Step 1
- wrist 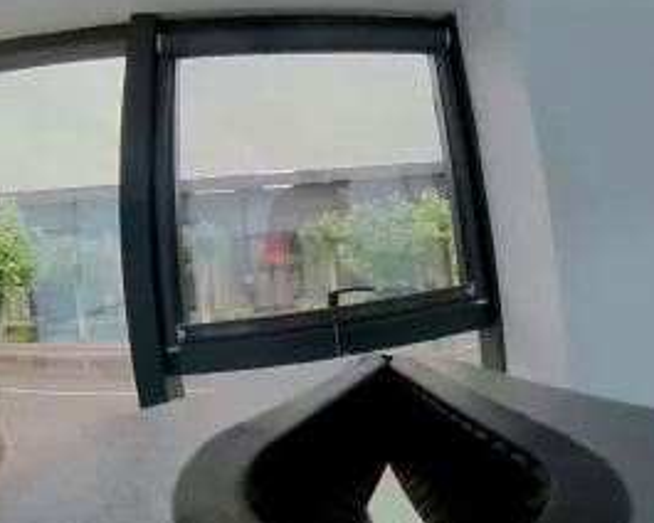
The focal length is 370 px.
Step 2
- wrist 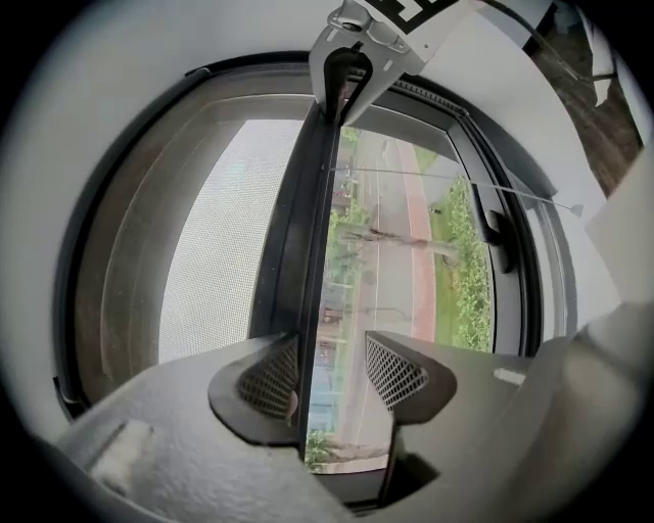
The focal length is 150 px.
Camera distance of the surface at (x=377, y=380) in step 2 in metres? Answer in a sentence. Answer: I'd estimate 0.088 m.
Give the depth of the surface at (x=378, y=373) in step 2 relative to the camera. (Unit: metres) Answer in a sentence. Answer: The surface at (x=378, y=373) in step 2 sits about 0.088 m away.
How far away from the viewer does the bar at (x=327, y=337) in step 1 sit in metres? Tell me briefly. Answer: Close to 0.921 m.
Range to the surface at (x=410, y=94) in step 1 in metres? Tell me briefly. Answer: Depth: 0.967 m.
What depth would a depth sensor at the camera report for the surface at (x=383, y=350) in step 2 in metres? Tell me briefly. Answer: Depth: 0.083 m.
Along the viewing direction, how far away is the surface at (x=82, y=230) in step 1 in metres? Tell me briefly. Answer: 0.901 m from the camera.
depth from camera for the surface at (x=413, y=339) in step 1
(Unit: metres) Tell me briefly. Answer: 0.942 m, roughly.
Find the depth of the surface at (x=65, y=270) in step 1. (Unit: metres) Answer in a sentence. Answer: Its depth is about 0.907 m.
